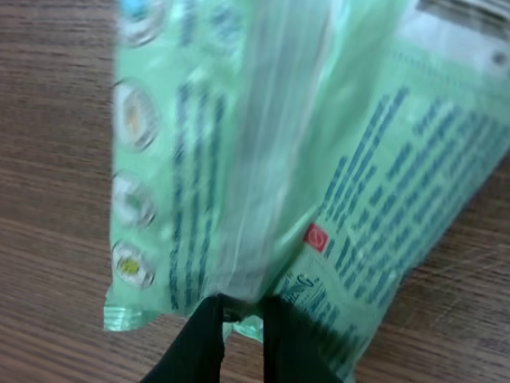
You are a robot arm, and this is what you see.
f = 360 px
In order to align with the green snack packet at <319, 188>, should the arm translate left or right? From what I can see, right.
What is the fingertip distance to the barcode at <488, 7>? 9.0 cm away.
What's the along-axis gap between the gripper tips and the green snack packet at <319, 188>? That'd be 0.7 cm.
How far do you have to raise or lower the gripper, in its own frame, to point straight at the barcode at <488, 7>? Move the gripper 7.3 cm up.
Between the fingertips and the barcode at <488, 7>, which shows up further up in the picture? The barcode at <488, 7> is further up in the picture.
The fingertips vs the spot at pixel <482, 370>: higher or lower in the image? In the image, the fingertips appear higher than the spot at pixel <482, 370>.
